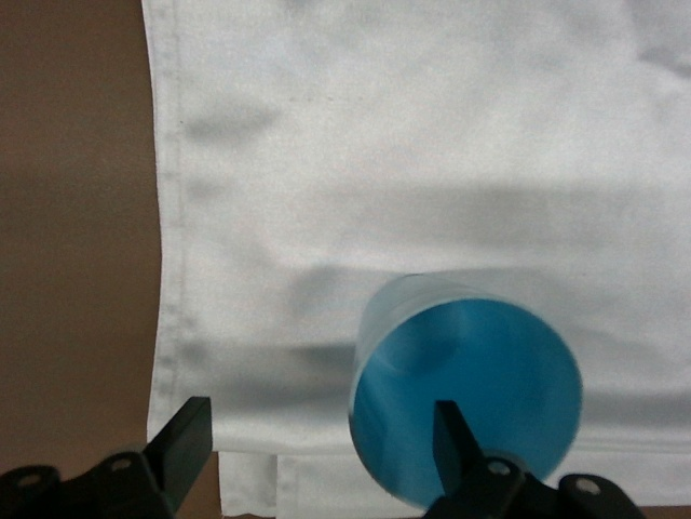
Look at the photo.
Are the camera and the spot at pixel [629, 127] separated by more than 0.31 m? No.
